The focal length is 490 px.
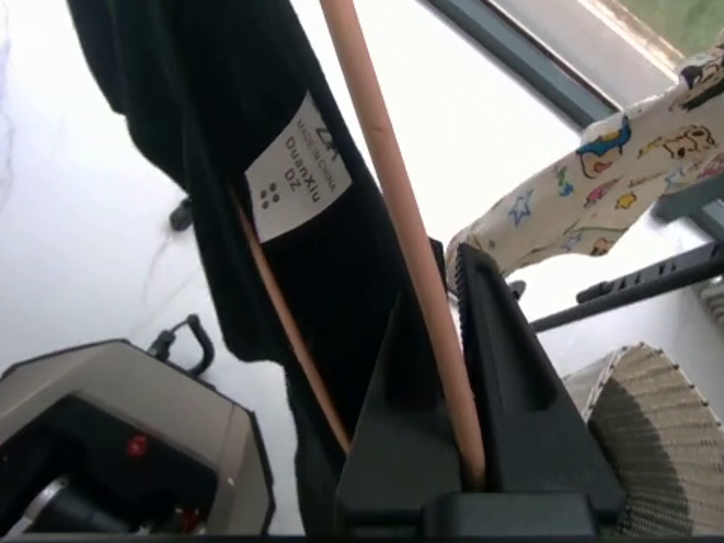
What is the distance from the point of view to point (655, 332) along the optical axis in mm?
1354

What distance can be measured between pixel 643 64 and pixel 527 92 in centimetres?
35.2

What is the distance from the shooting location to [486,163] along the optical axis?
1.453 metres

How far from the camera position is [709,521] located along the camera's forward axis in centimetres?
83.1

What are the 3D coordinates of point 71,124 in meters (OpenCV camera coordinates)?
(-0.681, -0.348, 1.211)

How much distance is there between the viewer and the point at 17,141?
1.175m

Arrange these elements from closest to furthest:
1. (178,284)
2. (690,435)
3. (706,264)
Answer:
(706,264), (690,435), (178,284)

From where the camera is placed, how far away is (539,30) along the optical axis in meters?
1.391

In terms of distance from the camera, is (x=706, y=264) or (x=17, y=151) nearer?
(x=706, y=264)

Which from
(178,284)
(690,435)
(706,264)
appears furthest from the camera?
(178,284)

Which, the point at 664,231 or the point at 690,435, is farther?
the point at 664,231

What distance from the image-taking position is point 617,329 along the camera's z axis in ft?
4.396

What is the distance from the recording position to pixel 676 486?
0.898 m

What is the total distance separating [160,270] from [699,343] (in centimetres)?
149.3

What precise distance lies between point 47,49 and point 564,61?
1.388m

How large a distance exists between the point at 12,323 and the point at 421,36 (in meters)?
1.316

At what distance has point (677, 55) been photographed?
1.186m

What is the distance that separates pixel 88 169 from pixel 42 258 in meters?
0.228

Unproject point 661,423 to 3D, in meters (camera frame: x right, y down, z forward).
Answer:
(0.577, 0.292, 0.886)

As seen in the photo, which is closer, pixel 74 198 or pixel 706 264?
pixel 706 264

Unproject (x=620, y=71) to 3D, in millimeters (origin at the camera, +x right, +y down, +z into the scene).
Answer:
(739, -572, 1322)

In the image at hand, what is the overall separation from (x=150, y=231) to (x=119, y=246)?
0.233ft

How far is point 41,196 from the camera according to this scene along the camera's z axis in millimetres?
1147
